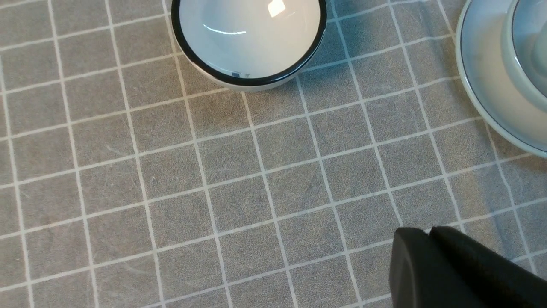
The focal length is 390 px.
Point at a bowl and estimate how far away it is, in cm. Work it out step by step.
Pixel: (249, 39)
Opposite edges: (179, 45), (319, 45)
Size in pixels = 319 - 179 = 140 px
True size ≈ 10.0 cm
Depth = focal length * true size / size in pixels = 390 * 10.0 / 140 = 27.9 cm
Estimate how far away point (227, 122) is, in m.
0.321
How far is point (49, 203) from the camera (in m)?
0.303
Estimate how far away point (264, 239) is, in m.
0.304
